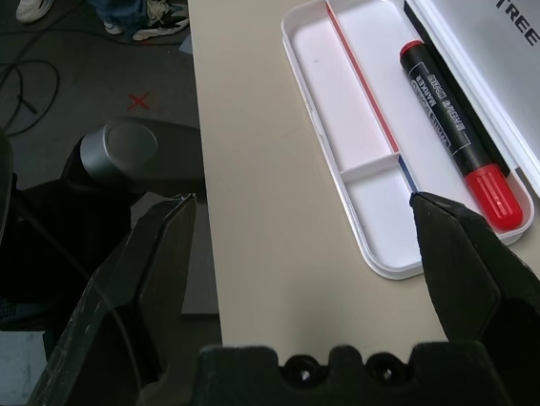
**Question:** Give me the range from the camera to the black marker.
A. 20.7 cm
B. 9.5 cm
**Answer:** A

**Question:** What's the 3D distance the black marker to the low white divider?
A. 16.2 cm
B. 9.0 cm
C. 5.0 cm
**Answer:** C

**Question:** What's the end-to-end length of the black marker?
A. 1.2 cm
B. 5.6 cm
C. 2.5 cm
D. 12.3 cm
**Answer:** D

